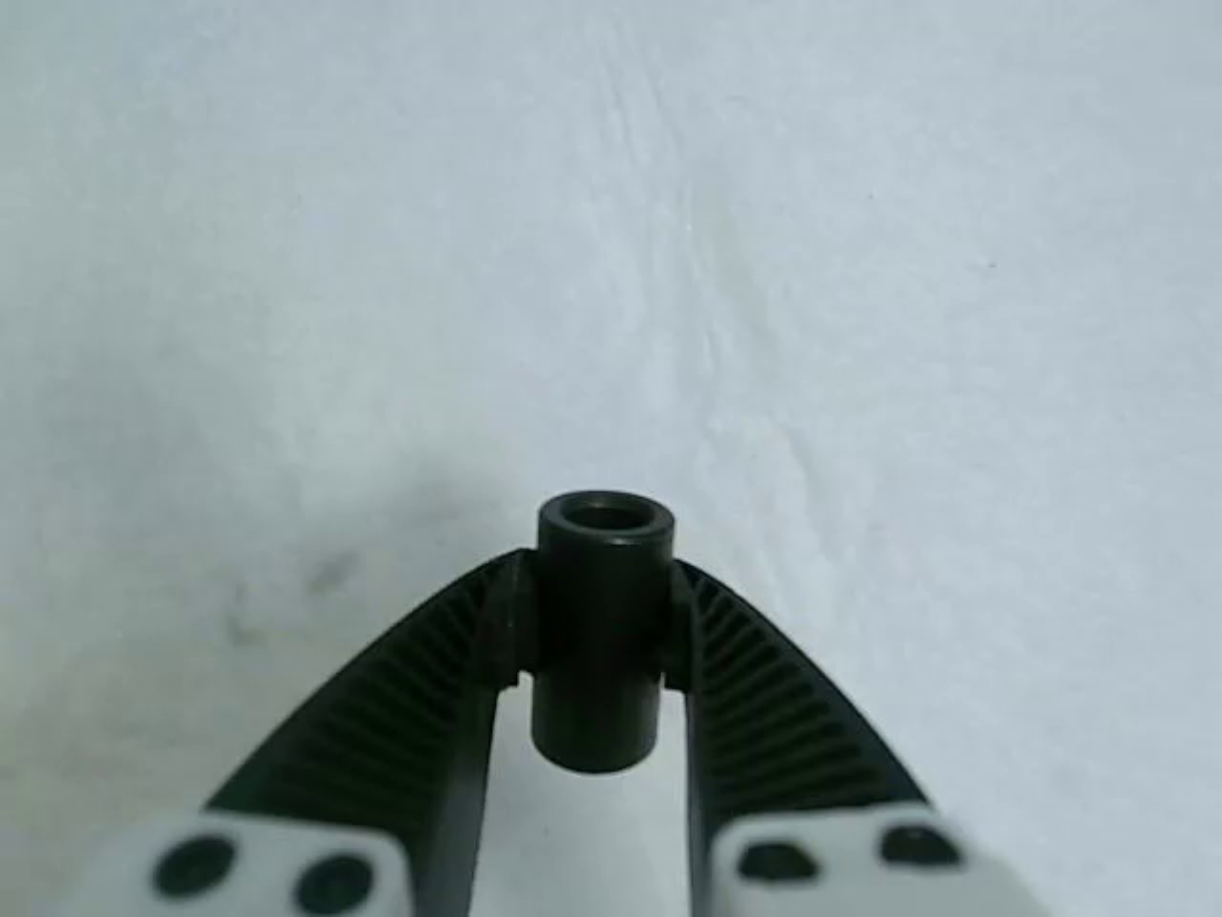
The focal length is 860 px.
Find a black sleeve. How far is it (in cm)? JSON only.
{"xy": [604, 623], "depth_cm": 12.6}
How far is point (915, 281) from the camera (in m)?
0.18
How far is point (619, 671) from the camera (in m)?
0.13
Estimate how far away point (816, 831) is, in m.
0.08
